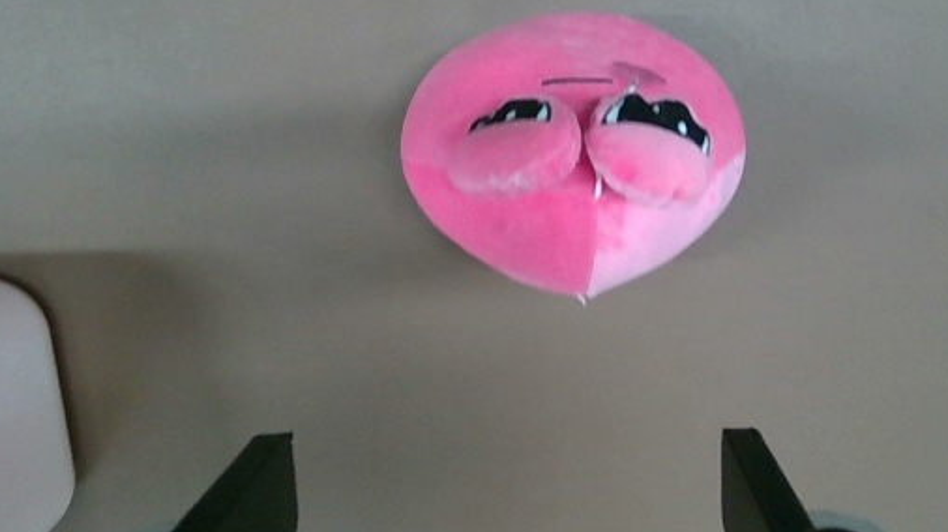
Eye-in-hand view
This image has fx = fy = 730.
Q1. gap between jaw tips and the box at column 0, row 416 in m? Round it. Digits only.
A1. 0.44

Q2. Relative to the claw's center line in the wrist camera, how far up or down is the toy at column 576, row 150 in m? Round it. Digits only. Count down as positive.
A2. -0.05

Q3. teleop check: sideways distance from claw to the toy at column 576, row 150 in m? Round it. Digits only. Positive means right.
A3. 0.02

Q4. Advance the TCP 0.08 m along its approach direction: would it remain short of the toy at column 576, row 150? Yes or no?
A4. Yes

